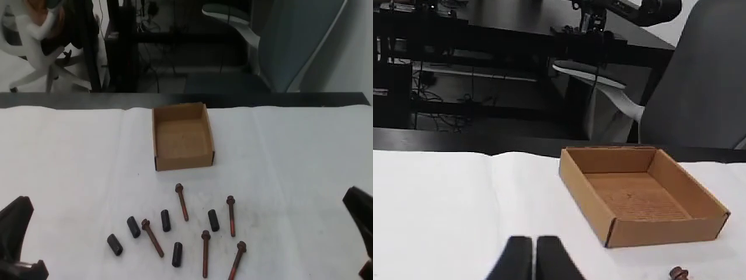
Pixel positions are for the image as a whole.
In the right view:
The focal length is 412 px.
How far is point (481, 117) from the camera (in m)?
2.295
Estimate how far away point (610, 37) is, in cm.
136.8
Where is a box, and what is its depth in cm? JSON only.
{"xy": [665, 226], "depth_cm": 45.0}
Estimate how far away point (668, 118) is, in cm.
122.3
